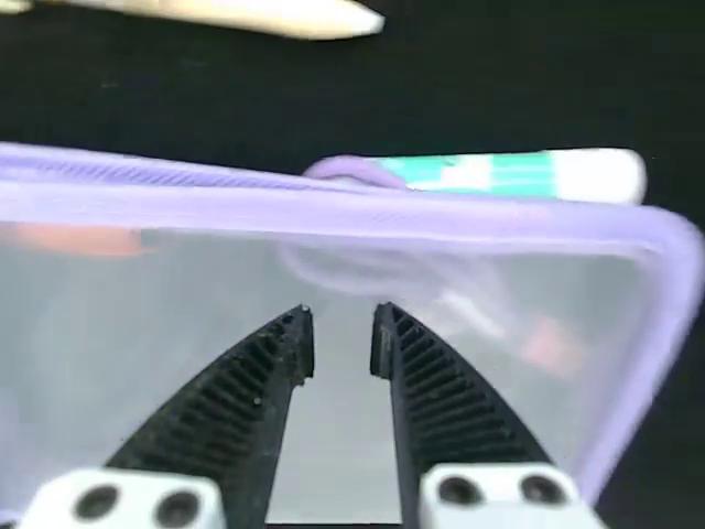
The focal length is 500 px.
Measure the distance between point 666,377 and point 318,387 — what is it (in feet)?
0.415

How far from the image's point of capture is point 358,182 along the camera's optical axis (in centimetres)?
15.0

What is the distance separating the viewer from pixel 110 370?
178 mm

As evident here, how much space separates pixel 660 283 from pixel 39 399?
220 millimetres

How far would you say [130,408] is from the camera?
7.29 inches

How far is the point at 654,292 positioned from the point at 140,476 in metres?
0.162

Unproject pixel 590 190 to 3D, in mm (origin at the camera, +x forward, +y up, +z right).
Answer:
(151, 21, 74)

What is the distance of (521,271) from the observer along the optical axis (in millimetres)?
164

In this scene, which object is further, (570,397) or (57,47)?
(570,397)

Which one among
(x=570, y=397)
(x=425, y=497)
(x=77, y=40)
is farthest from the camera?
(x=570, y=397)

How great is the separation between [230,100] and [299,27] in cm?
2.8

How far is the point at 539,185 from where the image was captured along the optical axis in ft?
0.494

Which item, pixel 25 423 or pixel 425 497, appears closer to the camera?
pixel 425 497

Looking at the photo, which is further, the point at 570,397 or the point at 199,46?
the point at 570,397

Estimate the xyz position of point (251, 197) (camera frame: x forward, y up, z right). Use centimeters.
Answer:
(14.4, 1.8, -2.7)

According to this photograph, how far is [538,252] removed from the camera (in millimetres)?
161

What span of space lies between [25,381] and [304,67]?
148 mm

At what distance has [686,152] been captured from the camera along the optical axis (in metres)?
0.150

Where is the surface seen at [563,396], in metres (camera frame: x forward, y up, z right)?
(0.186, -0.050, 0.080)

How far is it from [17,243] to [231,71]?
0.287ft

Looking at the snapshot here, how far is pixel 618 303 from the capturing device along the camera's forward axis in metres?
0.169

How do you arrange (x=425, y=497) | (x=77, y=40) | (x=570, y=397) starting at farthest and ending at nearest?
(x=570, y=397) > (x=77, y=40) > (x=425, y=497)

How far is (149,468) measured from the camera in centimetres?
8.1
